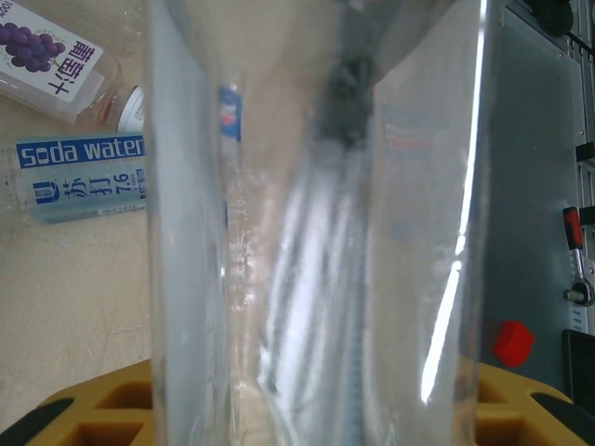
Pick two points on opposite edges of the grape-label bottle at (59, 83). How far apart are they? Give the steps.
Actual size ≈ 6.2 cm
Opposite edges: (44, 112), (83, 39)
Apparent size = √((83 - 44)² + (112 - 39)²) = 83 px
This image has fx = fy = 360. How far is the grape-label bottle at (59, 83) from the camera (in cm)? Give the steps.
Depth = focal length · actual size / apparent size = 360 · 6.2 / 83 = 26.9 cm
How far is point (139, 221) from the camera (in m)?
0.301
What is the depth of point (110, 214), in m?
0.267
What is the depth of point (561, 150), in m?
0.614
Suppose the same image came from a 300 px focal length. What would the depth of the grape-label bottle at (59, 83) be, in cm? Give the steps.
Depth = focal length · actual size / apparent size = 300 · 6.2 / 83 = 22.4 cm
